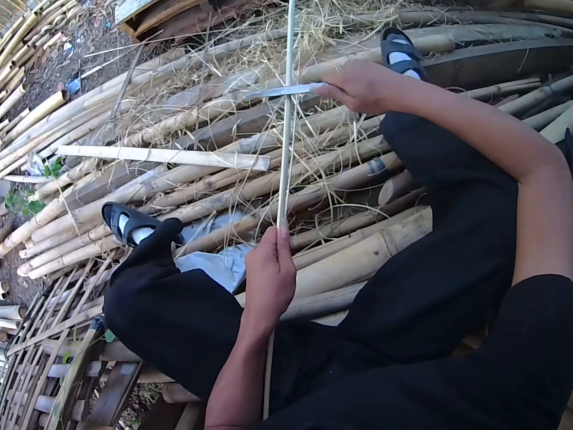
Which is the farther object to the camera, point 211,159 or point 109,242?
point 109,242

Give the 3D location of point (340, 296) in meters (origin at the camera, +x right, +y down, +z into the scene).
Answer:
(0.101, 0.149, 0.498)

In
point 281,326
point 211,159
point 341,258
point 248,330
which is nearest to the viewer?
point 248,330

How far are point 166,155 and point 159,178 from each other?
0.07 metres

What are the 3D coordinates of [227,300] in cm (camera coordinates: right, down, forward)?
(-10.0, 15.0, 47.0)

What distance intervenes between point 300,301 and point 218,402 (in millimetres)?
235

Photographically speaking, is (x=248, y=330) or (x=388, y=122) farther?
(x=388, y=122)

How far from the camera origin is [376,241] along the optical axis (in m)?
0.54

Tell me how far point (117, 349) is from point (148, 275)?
1.223 feet

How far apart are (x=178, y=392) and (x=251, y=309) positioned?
0.51m

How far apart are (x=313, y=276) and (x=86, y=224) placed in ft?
2.74

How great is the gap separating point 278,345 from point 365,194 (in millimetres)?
458

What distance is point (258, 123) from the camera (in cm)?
70.5

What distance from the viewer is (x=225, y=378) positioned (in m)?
0.34

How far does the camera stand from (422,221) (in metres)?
0.53

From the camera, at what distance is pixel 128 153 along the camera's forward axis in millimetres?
796

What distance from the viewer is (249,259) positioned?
358 mm

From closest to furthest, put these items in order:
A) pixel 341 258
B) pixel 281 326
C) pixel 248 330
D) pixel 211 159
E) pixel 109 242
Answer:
pixel 248 330 → pixel 281 326 → pixel 341 258 → pixel 211 159 → pixel 109 242

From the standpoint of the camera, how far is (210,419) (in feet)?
1.08

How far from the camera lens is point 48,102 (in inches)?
41.45

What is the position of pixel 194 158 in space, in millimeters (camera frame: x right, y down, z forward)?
(-242, -150, 708)

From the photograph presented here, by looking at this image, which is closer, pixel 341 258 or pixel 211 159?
pixel 341 258

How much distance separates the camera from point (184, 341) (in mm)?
392
